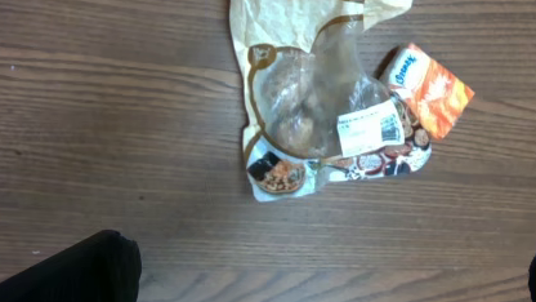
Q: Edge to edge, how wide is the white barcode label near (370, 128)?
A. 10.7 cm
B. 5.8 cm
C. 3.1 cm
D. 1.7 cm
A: C.
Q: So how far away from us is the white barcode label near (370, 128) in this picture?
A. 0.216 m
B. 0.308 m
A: B.
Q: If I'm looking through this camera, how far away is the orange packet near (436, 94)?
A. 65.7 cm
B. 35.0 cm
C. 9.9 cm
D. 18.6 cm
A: B.
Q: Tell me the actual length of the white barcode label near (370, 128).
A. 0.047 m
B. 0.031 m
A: A.
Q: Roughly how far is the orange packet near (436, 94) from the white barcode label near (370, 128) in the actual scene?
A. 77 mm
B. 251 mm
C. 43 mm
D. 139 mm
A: A.
